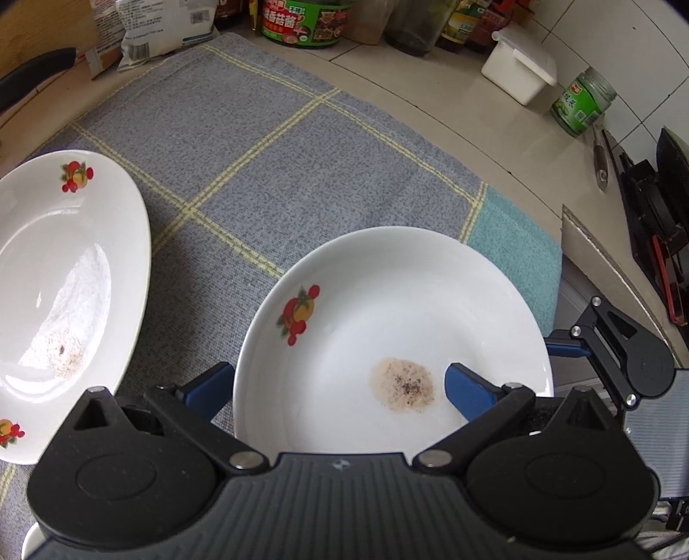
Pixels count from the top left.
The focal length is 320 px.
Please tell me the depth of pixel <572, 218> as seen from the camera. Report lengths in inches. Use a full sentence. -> Relative to the camera, pixel <572, 218> sits at a depth of 11.9 in.
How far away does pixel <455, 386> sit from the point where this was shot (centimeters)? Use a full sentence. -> Pixel <455, 386> has a depth from the camera of 12.9 cm.
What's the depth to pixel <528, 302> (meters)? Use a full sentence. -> The depth of pixel <528, 302> is 0.221 m.
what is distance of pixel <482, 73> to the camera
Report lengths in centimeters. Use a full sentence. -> Along the camera's viewing axis, pixel <482, 73> is 36.2 cm out.
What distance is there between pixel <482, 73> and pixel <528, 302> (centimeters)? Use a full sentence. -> The 3D distance between pixel <482, 73> and pixel <528, 302> comes to 36.7 cm.
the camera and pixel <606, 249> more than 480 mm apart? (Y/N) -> N
